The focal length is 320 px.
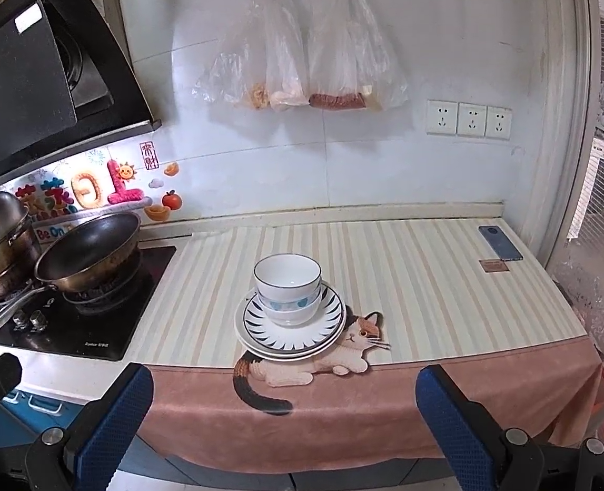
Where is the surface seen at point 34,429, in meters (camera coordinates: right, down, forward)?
(-0.944, 0.629, 0.713)

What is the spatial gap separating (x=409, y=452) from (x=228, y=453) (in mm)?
350

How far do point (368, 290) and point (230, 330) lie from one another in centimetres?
29.1

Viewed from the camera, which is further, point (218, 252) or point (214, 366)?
point (218, 252)

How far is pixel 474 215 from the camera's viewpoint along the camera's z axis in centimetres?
88.2

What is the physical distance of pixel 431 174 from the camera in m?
0.83

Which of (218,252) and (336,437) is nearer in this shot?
(336,437)

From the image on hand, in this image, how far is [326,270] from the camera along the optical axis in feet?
2.40

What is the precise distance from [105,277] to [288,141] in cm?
53.8

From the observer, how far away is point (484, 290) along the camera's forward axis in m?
0.63

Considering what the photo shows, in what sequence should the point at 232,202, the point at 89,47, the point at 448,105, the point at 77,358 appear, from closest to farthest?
the point at 89,47 → the point at 77,358 → the point at 448,105 → the point at 232,202

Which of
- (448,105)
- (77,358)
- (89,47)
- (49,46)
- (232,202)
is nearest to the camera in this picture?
(49,46)

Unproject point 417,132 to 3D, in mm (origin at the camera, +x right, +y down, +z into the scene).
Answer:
(295, -292, 762)

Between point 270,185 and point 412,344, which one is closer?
point 412,344

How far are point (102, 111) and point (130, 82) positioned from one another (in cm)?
12.0

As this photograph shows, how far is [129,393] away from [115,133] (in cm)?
75.7

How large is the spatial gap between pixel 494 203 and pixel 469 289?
1.282 feet

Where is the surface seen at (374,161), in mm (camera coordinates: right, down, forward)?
(189, -219, 813)

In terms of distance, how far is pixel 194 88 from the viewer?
0.64 meters

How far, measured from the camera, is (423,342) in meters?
0.54

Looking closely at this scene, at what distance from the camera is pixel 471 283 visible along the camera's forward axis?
65.5 cm

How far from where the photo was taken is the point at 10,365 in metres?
0.10

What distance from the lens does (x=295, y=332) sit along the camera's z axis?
55.5cm
